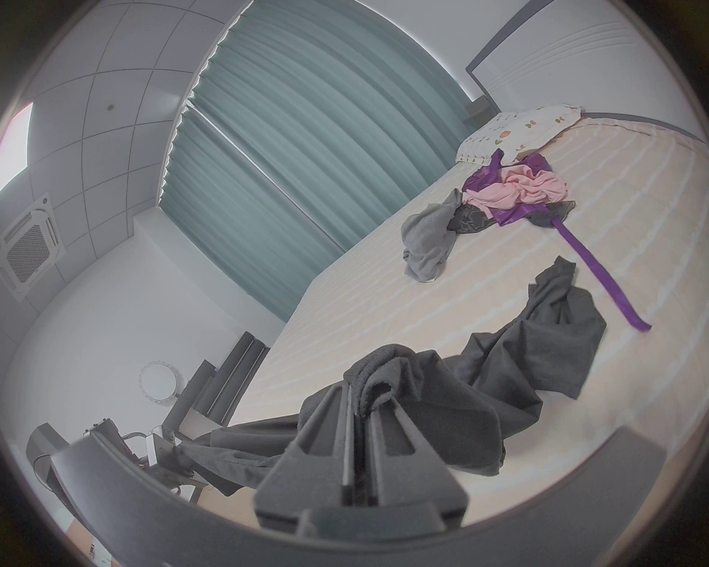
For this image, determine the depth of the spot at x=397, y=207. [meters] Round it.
1.58 m
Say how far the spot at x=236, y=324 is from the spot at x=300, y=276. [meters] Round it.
1.16 m
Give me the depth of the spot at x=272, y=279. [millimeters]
2367 mm
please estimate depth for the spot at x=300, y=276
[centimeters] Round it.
225 cm
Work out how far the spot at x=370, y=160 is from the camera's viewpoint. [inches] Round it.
55 in
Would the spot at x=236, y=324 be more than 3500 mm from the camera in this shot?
No
